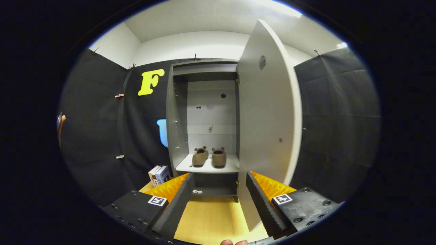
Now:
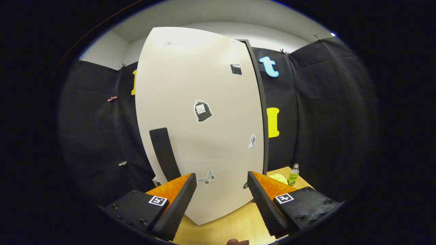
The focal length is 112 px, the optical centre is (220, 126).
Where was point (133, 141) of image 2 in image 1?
[133, 137]
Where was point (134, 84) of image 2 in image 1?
[141, 85]
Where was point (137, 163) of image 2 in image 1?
[133, 158]
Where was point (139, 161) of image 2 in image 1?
[136, 157]
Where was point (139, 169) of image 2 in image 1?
[134, 164]
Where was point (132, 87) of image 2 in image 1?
[140, 88]
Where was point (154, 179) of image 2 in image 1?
[149, 172]
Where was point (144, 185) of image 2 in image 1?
[137, 180]
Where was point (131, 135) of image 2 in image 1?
[133, 132]
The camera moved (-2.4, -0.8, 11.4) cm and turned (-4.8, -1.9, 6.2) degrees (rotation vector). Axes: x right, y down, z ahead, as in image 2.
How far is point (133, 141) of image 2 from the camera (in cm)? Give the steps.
In image 1: (133, 137)
Lens distortion: too large to triangulate
Depth ≈ 74.4 cm
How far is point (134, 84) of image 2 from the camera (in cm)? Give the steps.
In image 1: (141, 85)
Lens distortion: too large to triangulate
Depth ≈ 73.3 cm
